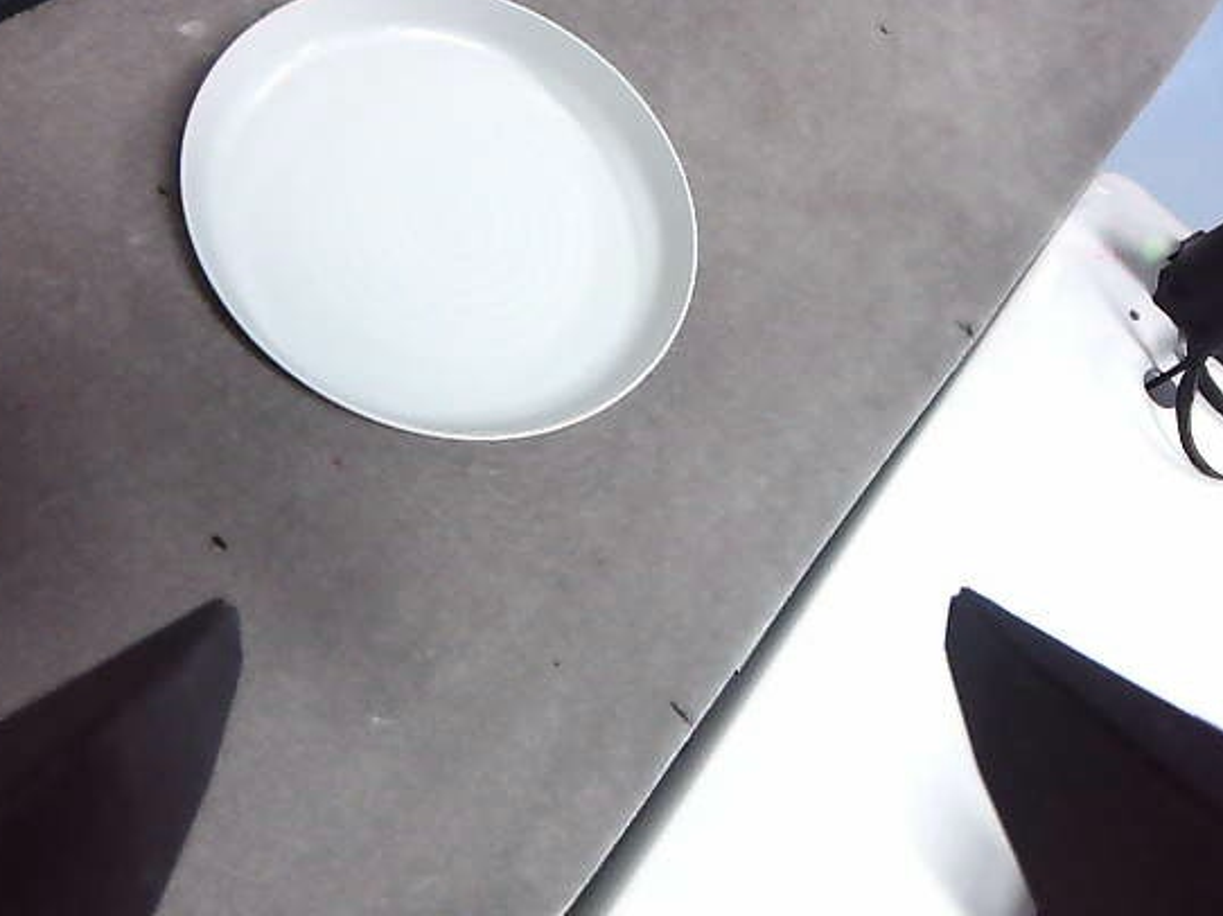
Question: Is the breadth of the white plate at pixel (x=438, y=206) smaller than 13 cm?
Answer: nope

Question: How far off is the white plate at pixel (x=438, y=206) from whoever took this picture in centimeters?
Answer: 38.3

